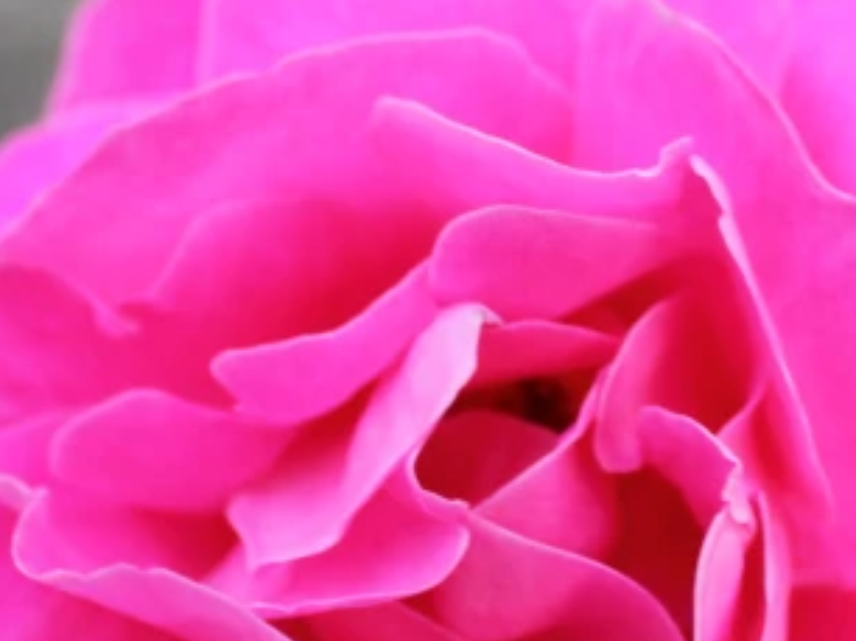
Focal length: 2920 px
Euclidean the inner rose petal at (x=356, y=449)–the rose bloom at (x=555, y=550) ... 15 mm
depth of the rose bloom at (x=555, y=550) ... 179 mm
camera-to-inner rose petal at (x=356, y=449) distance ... 184 mm
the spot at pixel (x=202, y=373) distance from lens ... 196 mm
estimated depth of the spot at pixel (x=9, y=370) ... 191 mm
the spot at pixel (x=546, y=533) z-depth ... 184 mm
